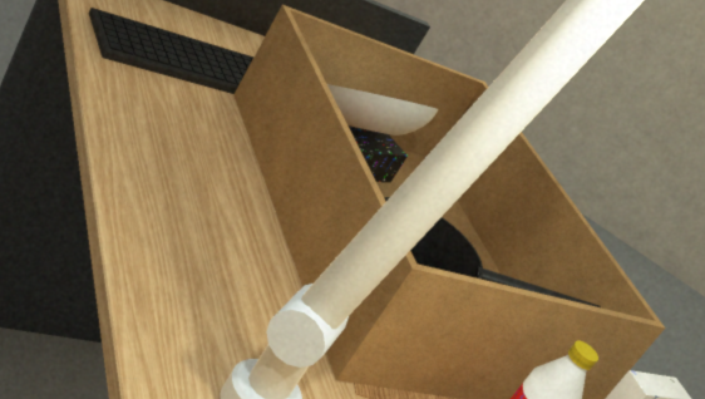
the spot at pixel (501, 276) farther than the spot at pixel (394, 313) by: 21 cm
the keyboard at (168, 52) farther than the spot at pixel (324, 203) by: 30 cm
the bowl at (380, 112) camera depth: 142 cm
dist the spot at pixel (394, 313) to the bowl at (380, 112): 43 cm
the spot at pixel (305, 207) depth estimate: 127 cm
measured depth of the spot at pixel (447, 262): 135 cm
real distance the spot at pixel (386, 192) to the keyboard at (168, 52): 40 cm
spatial distance the spot at pixel (305, 207) to the spot at pixel (447, 262): 22 cm
